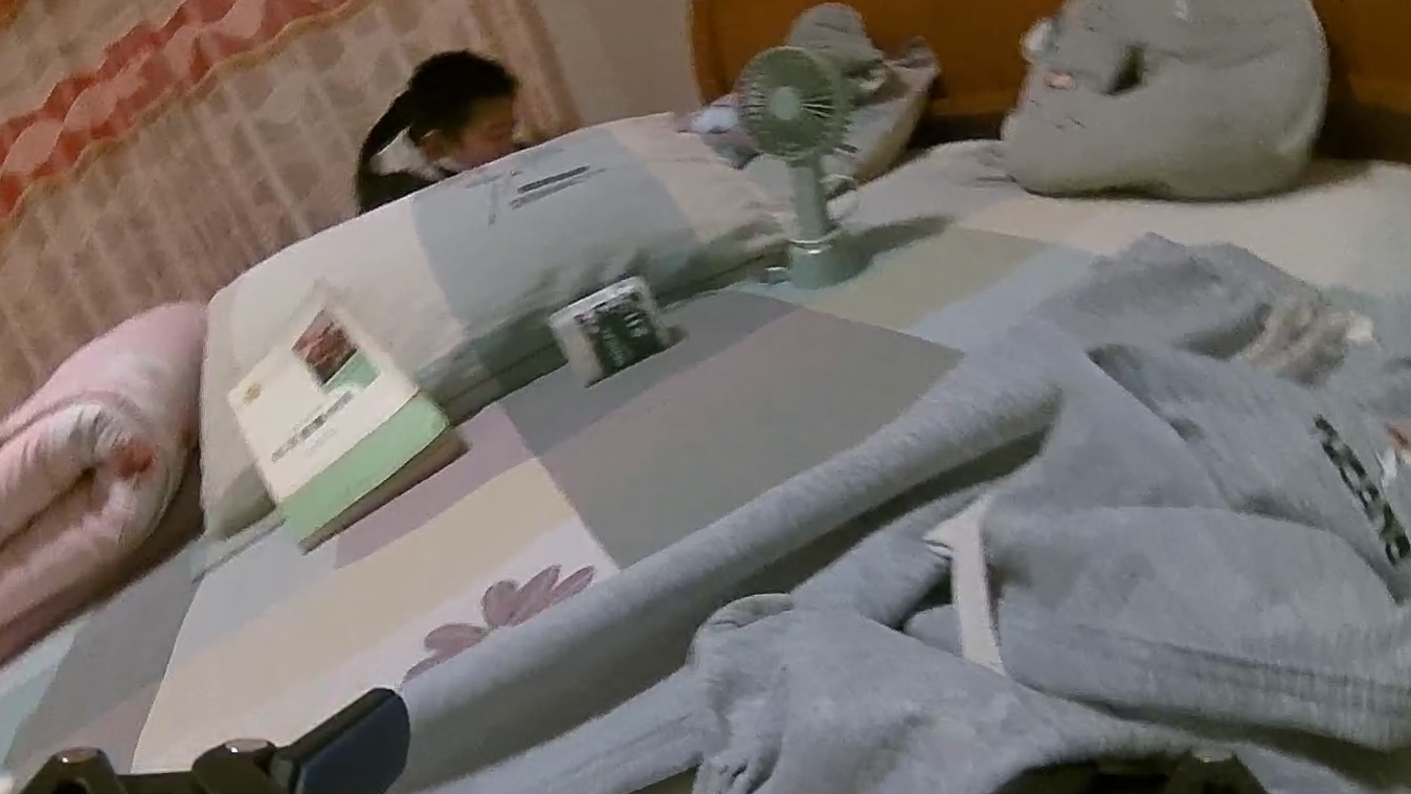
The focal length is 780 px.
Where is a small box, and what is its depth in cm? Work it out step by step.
Pixel: (619, 329)
Edges: (562, 353), (658, 307)
Span in pixels = sqrt((658 - 562)^2 + (353 - 307)^2) = 106 px
Physical span ≈ 8.8 cm
Distance = focal length * physical span / span in pixels = 780 * 8.8 / 106 = 64.8 cm
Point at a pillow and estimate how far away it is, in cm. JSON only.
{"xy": [572, 229], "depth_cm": 72.0}
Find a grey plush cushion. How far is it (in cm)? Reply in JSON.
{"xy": [1179, 93], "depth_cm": 46.0}
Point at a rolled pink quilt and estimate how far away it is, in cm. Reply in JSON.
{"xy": [17, 523], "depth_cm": 74.0}
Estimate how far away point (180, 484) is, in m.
0.832
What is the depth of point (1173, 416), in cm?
19.3
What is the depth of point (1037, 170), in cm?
60.6
